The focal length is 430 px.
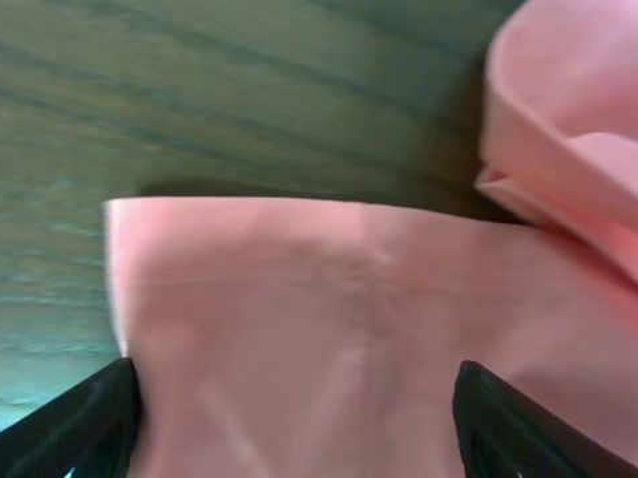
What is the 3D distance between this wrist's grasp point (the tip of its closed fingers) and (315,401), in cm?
1.1

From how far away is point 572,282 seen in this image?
11.2 centimetres

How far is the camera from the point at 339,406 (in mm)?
104

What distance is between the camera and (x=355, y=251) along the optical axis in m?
0.108

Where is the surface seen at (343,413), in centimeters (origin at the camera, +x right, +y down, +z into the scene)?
(0.6, 4.2, 10.4)

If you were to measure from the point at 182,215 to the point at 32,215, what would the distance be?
0.113 ft

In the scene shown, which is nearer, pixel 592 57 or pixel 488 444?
pixel 488 444

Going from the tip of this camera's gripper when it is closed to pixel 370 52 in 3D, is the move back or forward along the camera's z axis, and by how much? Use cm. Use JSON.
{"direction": "forward", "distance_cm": 2.0}

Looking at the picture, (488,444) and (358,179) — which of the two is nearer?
(488,444)

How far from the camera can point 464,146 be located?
118 millimetres

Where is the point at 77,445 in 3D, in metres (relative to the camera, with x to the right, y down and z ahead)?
(-0.039, 0.034, 0.068)

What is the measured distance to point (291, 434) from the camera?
10.2 cm

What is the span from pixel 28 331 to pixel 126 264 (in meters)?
0.026

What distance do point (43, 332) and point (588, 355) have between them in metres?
0.130

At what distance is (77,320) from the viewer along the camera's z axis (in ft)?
0.318

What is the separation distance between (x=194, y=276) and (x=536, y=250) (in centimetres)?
8.6

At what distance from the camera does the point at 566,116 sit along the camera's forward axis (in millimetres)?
109

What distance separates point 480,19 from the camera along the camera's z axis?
0.121 meters

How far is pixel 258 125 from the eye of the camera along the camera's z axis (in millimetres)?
108

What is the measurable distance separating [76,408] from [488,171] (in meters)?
0.102

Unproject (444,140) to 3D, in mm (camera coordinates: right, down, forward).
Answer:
(33, -27, 117)

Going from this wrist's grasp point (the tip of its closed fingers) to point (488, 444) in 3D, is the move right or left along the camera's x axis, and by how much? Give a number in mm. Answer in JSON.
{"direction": "right", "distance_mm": 37}

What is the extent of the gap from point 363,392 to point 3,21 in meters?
0.124

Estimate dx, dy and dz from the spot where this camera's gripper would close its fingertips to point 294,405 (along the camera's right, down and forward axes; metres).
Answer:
(-0.001, 0.005, 0.008)
